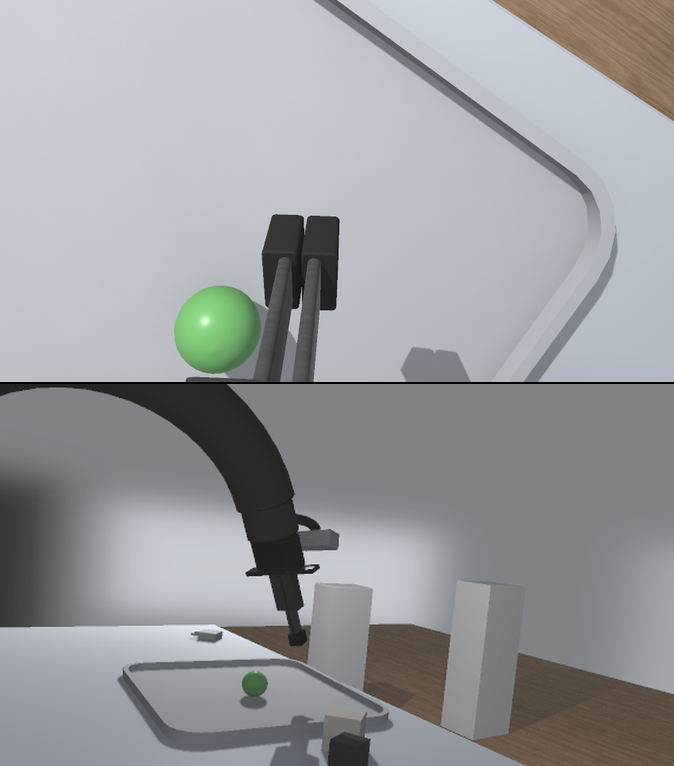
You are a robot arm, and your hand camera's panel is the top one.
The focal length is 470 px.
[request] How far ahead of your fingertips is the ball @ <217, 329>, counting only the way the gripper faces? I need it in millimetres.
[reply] 16 millimetres ahead.
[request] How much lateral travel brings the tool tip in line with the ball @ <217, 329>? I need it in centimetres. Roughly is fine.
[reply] Something like 4 centimetres to the left.
